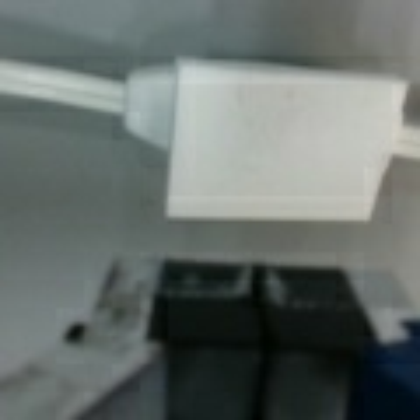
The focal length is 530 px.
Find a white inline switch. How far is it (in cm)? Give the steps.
Pixel: (271, 145)
Edges: (155, 140), (397, 140)
Size in pixels = 397 − 155 = 242 px
Actual size ≈ 4.8 cm
Distance from the camera = focal length × actual size / size in pixels = 530 × 4.8 / 242 = 10.5 cm
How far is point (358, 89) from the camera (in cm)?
9.9
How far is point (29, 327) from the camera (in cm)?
15.4
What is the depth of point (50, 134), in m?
0.128
